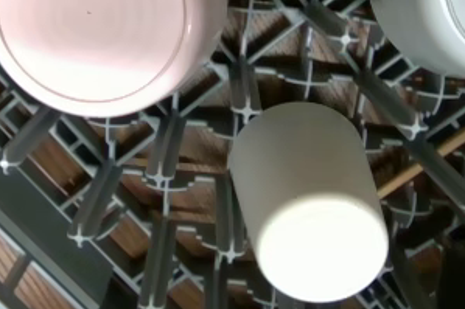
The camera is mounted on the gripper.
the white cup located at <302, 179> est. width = 6cm
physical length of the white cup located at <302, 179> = 10cm
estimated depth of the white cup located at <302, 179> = 22cm
